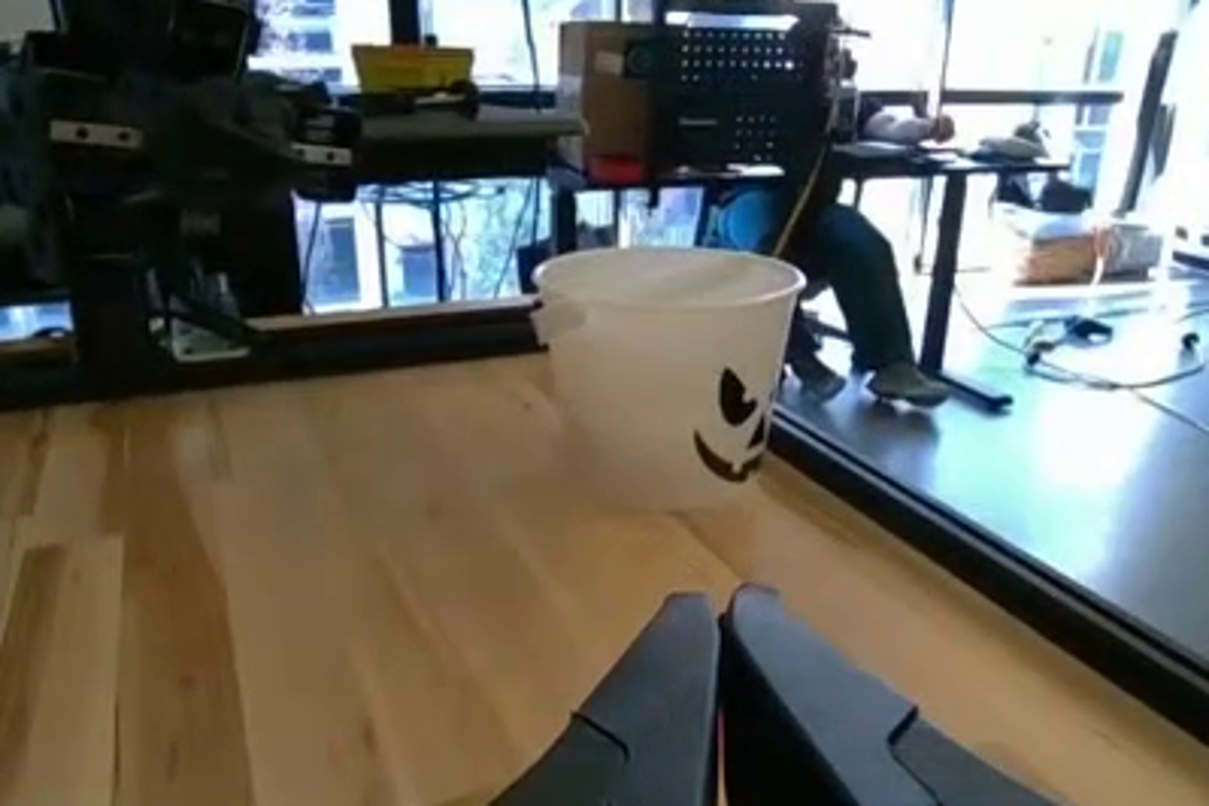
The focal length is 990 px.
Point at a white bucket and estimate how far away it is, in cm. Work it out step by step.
Location: (665, 316)
Edges: (556, 380), (777, 380)
Apparent size = 777 − 556 = 221 px
Real size ≈ 11.6 cm
Depth = focal length × real size / apparent size = 990 × 11.6 / 221 = 52.0 cm
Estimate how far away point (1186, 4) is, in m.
4.301
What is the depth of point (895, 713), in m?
0.074
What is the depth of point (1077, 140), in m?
4.426
